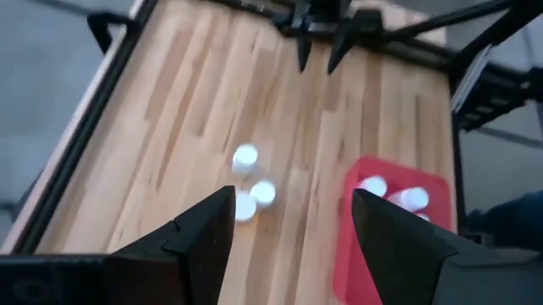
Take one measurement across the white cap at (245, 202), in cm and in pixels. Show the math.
Physical size ≈ 4.6 cm
Endpoints: (245, 191), (245, 221)
Size in the image = 221 − 191 = 30 px
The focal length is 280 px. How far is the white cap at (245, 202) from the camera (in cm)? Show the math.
Depth = focal length × physical size ÷ size in the image = 280 × 4.6 ÷ 30 = 42.9 cm
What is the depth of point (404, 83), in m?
0.67
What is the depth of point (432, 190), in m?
0.52
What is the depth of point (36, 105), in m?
1.25
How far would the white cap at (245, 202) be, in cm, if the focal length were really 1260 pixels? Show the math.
Depth = focal length × physical size ÷ size in the image = 1260 × 4.6 ÷ 30 = 193.2 cm
